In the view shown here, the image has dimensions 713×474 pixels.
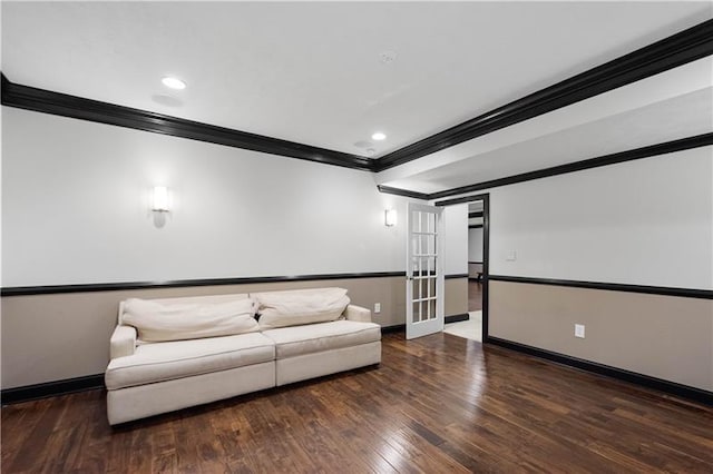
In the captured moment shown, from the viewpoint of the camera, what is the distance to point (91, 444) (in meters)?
2.07

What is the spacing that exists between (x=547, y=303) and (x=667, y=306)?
1052mm

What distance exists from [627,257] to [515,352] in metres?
1.69

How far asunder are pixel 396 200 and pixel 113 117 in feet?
11.7

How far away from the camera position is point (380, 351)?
354 cm

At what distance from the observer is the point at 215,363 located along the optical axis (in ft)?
8.41

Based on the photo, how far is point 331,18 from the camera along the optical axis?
1806mm

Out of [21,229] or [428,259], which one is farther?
[428,259]

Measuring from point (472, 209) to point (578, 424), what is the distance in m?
7.37

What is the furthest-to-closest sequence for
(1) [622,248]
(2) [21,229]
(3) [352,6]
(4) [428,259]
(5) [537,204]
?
(4) [428,259] → (5) [537,204] → (1) [622,248] → (2) [21,229] → (3) [352,6]

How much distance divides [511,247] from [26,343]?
16.7 ft

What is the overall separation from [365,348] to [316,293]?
892mm

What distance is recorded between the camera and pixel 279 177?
385 centimetres

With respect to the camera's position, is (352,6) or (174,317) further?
(174,317)

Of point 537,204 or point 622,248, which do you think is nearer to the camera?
point 622,248

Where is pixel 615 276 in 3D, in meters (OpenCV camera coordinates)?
(2.62, 0.40, 3.21)

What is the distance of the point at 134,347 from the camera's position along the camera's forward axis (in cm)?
247

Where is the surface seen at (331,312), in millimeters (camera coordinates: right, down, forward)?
(-286, 858, 3611)

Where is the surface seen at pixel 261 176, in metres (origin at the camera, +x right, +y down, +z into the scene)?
(-1.12, -0.71, 3.72)

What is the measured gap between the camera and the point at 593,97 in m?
2.31

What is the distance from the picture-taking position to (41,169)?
270cm

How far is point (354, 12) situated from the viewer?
1.76 m

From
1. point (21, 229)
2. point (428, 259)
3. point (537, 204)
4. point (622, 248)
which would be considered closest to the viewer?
point (21, 229)
